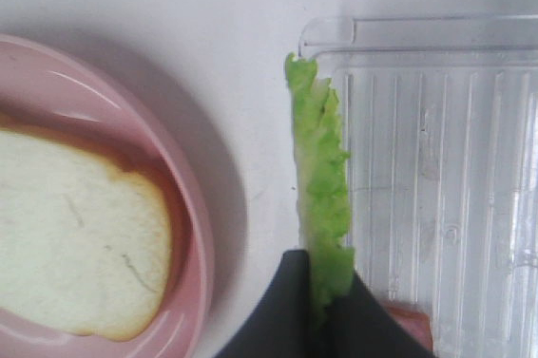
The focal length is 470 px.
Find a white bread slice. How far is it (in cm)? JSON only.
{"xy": [87, 234], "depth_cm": 23.2}
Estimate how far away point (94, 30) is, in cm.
24.2
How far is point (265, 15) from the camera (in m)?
0.228
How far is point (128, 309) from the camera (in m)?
0.238
